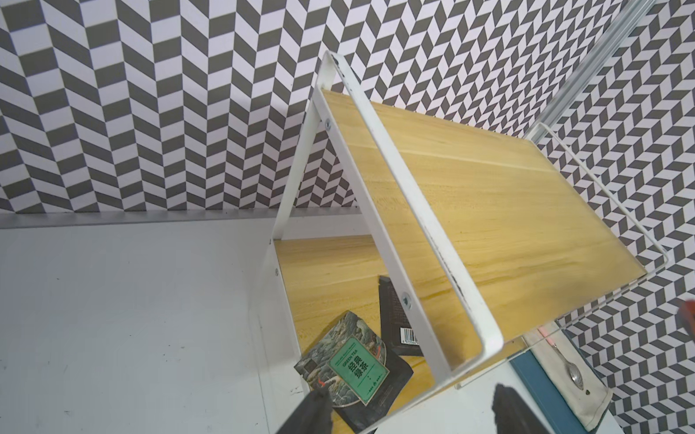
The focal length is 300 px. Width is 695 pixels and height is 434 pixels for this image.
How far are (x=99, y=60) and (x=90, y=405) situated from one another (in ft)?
1.076

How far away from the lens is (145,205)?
0.491 m

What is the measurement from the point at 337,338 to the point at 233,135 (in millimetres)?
319

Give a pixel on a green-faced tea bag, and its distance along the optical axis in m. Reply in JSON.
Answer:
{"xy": [354, 364], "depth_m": 0.271}

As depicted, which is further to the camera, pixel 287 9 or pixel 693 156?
pixel 693 156

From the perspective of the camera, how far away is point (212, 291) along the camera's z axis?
0.441 m

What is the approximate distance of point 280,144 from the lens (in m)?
0.496

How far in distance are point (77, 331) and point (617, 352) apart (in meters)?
0.942

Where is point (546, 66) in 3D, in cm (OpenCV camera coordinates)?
(42.7, -30.3, 58.1)

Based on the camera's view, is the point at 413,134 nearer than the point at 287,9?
Yes

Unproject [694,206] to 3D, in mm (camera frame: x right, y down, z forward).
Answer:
(659, -21, 469)

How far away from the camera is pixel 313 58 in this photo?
412mm

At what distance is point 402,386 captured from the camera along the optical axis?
0.275 metres

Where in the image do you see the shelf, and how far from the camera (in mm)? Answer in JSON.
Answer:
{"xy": [500, 217], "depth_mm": 208}

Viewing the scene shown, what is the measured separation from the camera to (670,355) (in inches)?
19.97

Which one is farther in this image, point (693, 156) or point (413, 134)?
point (693, 156)

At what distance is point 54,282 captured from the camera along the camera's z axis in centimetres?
40.2

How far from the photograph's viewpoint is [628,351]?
22.31 inches

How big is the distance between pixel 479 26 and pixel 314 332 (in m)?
0.494
